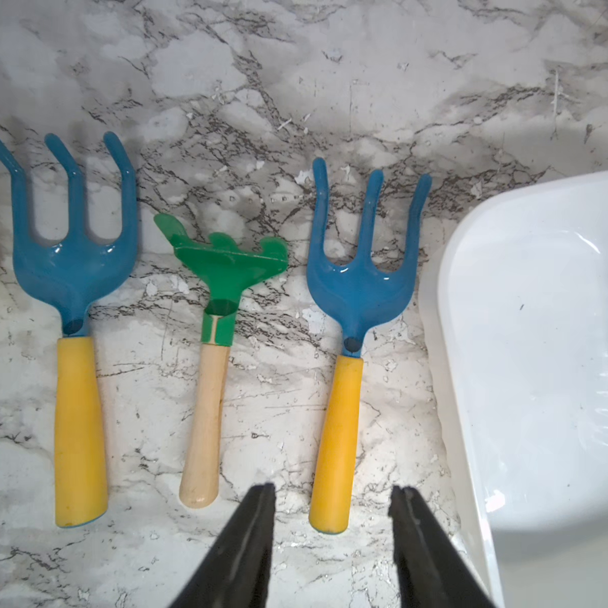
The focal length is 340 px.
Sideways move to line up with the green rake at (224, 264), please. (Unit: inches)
left 2.6 inches

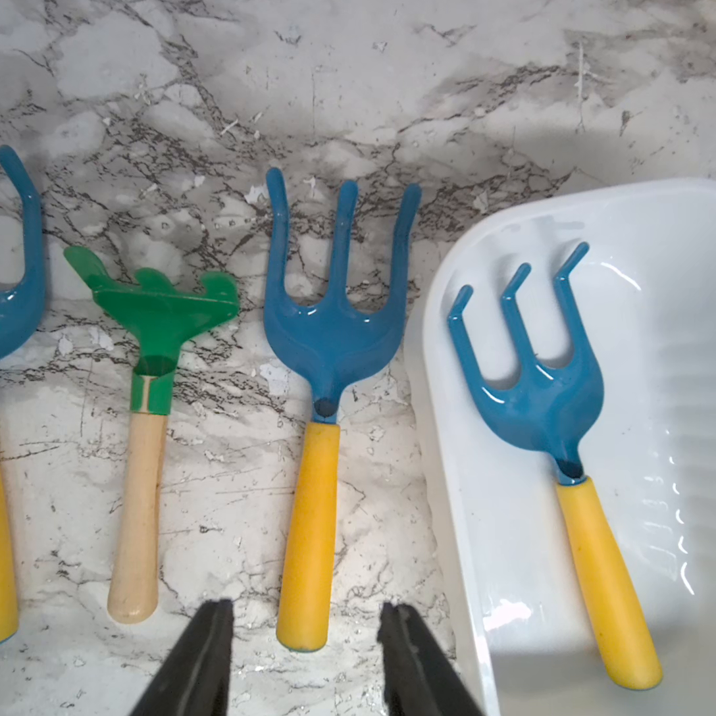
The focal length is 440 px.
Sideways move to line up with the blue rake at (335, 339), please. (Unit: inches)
right 0.6 inches

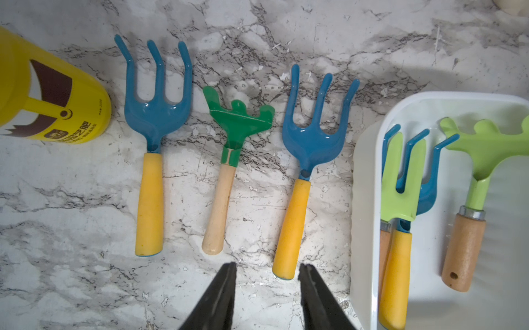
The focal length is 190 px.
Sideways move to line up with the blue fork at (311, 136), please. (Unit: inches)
right 2.0 inches

